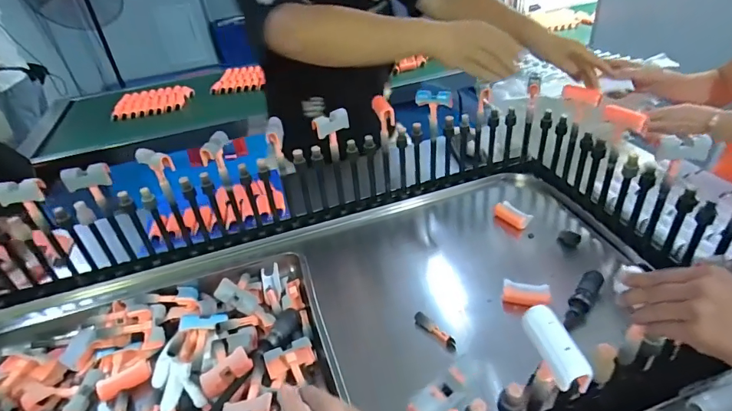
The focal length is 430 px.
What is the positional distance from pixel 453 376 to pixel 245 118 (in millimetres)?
1781

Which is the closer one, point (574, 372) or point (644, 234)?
point (574, 372)

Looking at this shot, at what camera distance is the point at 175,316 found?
0.762 metres

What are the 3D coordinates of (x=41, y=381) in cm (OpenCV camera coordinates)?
(-51.7, 28.1, 68.5)

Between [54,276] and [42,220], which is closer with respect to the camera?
[42,220]

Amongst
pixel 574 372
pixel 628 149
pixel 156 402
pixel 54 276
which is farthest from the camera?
pixel 54 276

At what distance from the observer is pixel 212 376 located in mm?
637

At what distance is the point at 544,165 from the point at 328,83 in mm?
567

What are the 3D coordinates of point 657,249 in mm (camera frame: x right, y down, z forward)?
(532, 80, 781)

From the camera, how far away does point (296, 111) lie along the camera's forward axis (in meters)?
1.153

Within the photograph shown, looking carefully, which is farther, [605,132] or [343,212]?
[343,212]

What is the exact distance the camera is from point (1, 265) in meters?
0.835

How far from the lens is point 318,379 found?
26.91 inches

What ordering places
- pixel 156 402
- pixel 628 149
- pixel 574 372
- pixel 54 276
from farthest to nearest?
pixel 54 276
pixel 628 149
pixel 156 402
pixel 574 372

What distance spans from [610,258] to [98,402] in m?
0.950

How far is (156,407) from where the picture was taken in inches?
25.13

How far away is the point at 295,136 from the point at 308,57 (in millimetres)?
384

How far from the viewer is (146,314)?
0.759m

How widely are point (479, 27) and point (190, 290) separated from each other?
2.309 ft

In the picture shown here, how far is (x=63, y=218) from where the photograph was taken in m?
0.803

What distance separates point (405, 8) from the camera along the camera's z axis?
1.060 meters

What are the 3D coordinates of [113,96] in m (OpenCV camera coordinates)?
(-1.152, -0.496, 1.963)

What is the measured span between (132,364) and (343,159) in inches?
21.23
